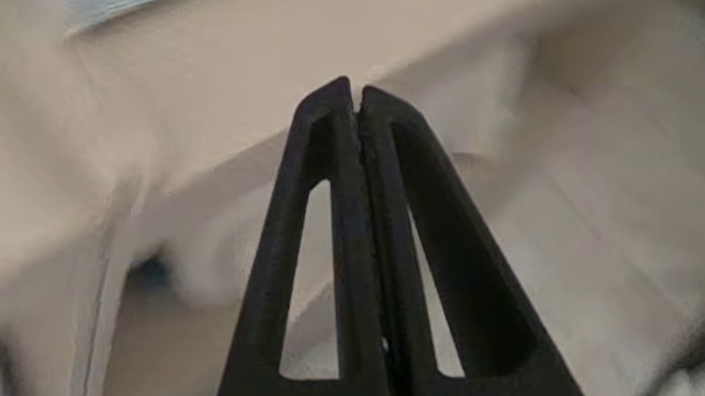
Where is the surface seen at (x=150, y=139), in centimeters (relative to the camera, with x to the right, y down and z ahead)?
(-10.7, -3.1, 45.3)

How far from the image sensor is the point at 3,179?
41.6 cm

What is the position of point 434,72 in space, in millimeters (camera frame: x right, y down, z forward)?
(53, -85, 588)

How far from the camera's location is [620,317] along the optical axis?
68.71 inches

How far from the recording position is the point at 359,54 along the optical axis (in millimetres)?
529

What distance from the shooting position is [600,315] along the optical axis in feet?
5.66

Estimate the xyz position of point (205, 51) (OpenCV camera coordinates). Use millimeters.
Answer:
(-85, -84, 494)

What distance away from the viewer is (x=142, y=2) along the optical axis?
478mm

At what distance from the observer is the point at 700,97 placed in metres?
2.07

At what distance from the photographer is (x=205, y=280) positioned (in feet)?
2.89

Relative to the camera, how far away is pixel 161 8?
500 mm

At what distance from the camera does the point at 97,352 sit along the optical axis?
0.61 m
